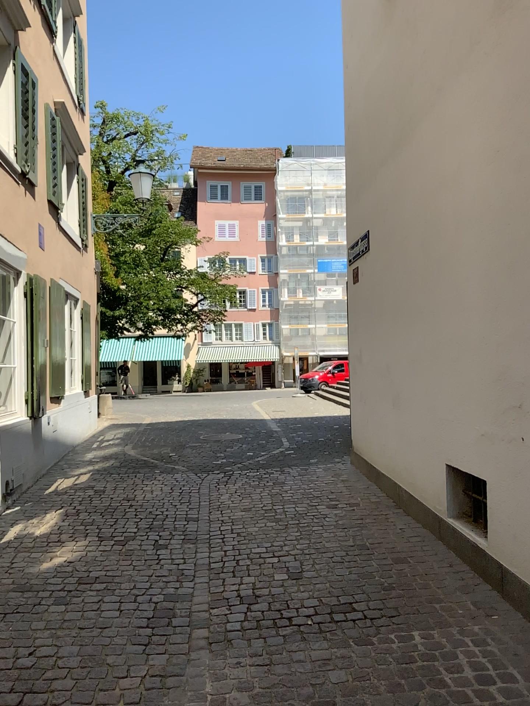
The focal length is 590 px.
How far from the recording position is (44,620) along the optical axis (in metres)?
3.14

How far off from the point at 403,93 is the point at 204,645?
4.19 m

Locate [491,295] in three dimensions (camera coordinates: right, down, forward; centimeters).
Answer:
(128, -32, 334)

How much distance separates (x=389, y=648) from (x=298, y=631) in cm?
46

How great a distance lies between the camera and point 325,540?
4285 millimetres

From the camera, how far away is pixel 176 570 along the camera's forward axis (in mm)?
3812

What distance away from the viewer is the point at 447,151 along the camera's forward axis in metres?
3.88

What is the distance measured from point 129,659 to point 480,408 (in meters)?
2.33

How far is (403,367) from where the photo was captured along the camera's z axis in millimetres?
4969

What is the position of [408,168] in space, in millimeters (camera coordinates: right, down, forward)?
(1125, -1445, 4664)

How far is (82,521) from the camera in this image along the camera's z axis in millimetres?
4969

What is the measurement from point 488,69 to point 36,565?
4.13 meters

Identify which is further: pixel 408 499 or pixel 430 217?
pixel 408 499

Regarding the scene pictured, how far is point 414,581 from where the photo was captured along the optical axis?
11.5ft

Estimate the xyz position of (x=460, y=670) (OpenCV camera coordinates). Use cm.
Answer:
(85, 139, 257)

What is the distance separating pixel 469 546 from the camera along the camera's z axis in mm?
3791

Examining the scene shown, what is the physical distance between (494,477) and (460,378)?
2.36 ft

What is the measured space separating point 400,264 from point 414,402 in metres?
1.17

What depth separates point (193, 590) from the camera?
3.52 meters
